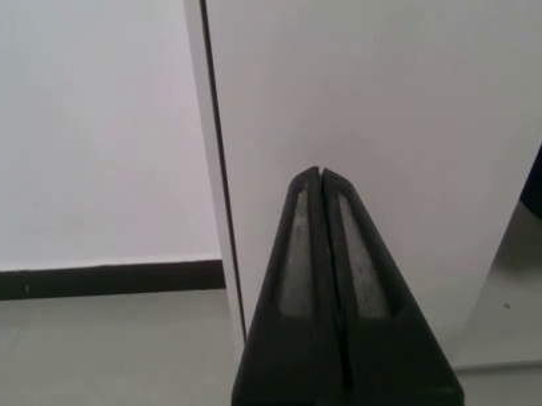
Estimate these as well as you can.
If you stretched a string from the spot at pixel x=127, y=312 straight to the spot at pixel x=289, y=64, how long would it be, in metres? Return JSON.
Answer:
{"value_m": 0.676}
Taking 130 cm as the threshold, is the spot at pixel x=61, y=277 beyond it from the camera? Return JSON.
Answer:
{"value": false}
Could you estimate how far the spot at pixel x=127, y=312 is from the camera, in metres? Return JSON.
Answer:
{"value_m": 0.827}
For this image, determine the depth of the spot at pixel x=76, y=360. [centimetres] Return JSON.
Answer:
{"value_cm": 76.4}
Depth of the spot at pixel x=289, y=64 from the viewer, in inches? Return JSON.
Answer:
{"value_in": 11.3}
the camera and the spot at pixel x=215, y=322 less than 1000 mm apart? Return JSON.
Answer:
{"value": true}
